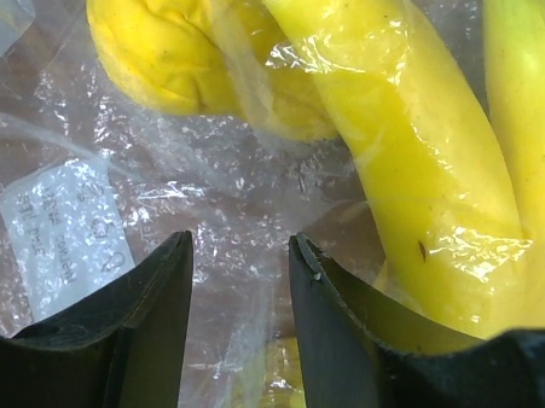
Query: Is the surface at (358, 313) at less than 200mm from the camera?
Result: Yes.
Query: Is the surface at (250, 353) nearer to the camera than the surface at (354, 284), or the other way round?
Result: The surface at (354, 284).
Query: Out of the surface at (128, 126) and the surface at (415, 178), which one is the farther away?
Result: The surface at (128, 126).
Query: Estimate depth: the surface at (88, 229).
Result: About 217mm.
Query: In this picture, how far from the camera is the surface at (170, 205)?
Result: About 205mm.
